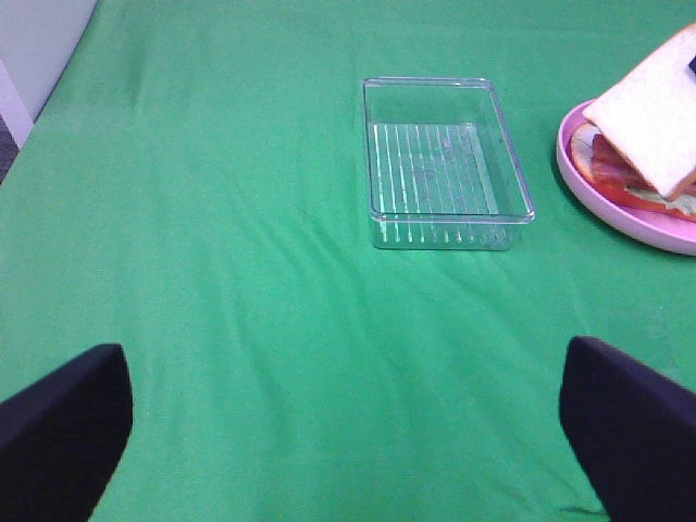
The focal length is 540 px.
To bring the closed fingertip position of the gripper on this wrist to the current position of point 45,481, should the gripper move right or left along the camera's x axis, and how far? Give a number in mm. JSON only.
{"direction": "left", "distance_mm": 49}

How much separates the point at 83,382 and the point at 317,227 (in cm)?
38.1

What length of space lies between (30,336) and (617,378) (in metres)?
0.413

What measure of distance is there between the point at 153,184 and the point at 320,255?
0.577ft

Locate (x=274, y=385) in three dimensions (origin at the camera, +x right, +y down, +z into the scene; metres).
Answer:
(-0.051, 0.106, 0.383)

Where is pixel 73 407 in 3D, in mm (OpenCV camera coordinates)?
(-49, 30, 97)

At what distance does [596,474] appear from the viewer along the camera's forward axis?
4.28 inches

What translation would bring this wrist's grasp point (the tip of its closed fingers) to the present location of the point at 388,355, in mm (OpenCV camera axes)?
(32, 57, 281)

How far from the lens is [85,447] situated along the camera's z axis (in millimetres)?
101

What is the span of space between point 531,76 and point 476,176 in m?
0.200

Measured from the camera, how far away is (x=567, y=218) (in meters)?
0.501

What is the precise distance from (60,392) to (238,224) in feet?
1.274

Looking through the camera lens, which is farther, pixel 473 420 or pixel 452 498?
pixel 473 420

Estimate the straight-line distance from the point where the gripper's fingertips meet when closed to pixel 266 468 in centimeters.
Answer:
26.0

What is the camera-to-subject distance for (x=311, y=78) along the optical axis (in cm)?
62.4

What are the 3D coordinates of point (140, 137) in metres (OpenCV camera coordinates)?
(-0.207, -0.101, 0.545)

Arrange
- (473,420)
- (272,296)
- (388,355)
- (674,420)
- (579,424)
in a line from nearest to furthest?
(674,420), (579,424), (473,420), (388,355), (272,296)

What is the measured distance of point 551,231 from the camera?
0.489 metres

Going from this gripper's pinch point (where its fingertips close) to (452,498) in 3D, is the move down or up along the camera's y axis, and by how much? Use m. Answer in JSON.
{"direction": "down", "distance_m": 0.133}

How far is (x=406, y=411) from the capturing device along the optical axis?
1.231 ft

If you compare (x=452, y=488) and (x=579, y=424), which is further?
(x=452, y=488)

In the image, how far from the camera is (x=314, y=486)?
1.121ft

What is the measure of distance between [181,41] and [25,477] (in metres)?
0.656

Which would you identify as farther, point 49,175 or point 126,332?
point 49,175

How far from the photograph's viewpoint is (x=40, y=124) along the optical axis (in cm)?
55.0

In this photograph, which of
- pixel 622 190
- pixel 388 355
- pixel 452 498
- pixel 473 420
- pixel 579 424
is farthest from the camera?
pixel 622 190

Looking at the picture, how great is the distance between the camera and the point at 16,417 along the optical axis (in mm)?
85
